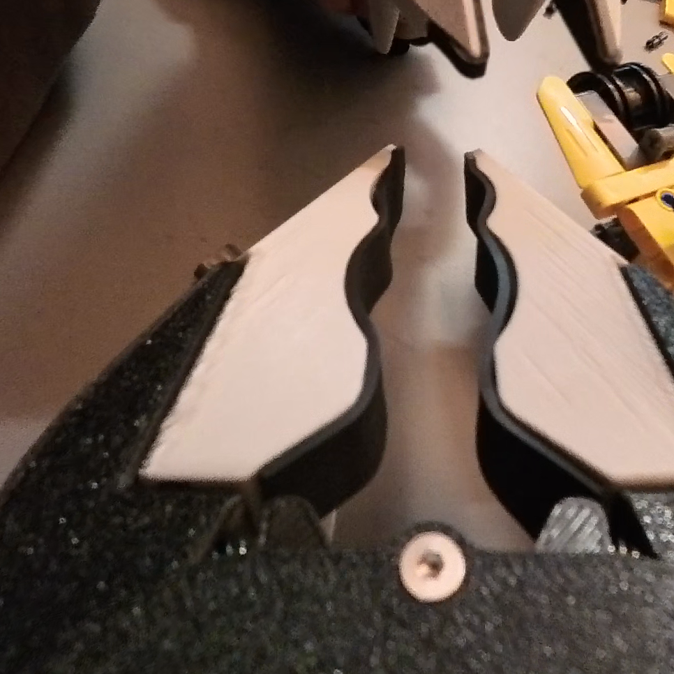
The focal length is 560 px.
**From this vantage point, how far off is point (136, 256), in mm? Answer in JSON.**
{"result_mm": 198}

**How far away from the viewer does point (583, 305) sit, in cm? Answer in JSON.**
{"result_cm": 8.2}

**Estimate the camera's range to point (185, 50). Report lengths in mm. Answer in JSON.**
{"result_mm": 234}

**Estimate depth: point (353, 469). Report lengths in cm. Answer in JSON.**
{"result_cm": 7.8}

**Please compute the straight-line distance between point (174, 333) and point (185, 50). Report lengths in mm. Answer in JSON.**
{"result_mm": 192}

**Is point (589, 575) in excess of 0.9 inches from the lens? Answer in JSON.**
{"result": true}

